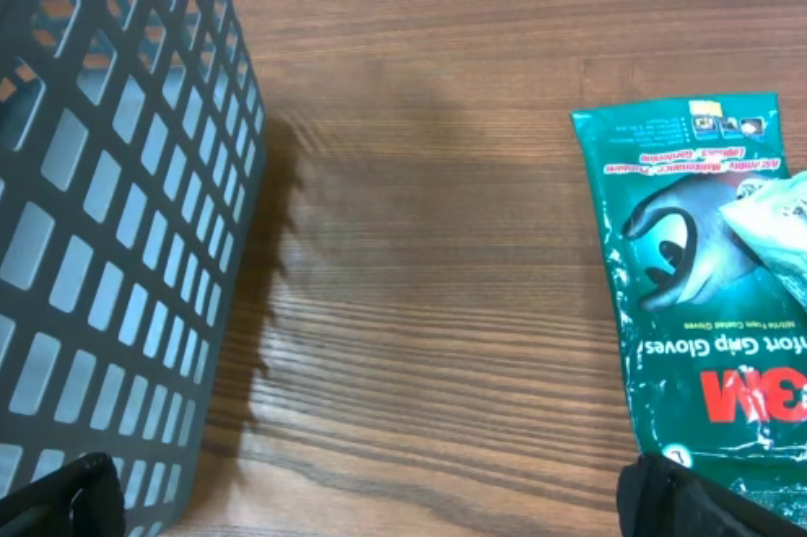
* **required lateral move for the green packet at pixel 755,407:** Right.
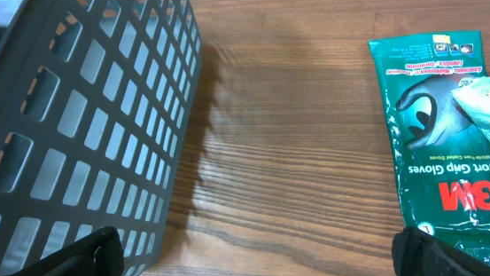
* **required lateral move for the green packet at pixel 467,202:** Right.
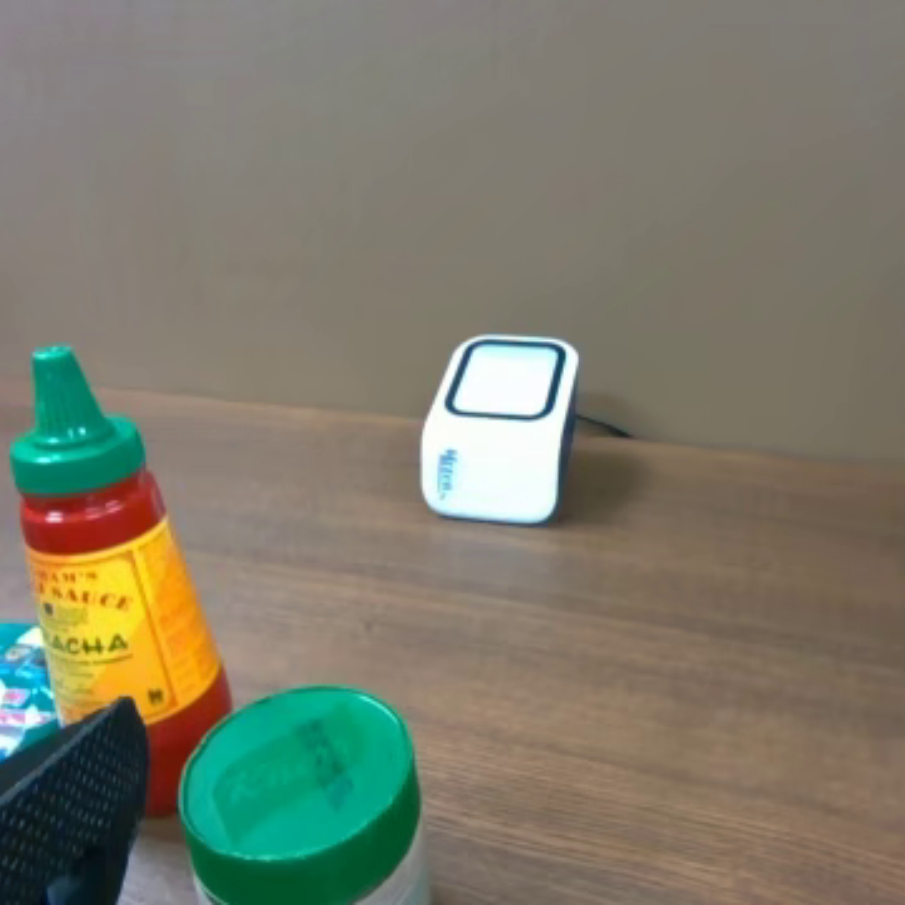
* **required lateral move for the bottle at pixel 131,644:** Left.
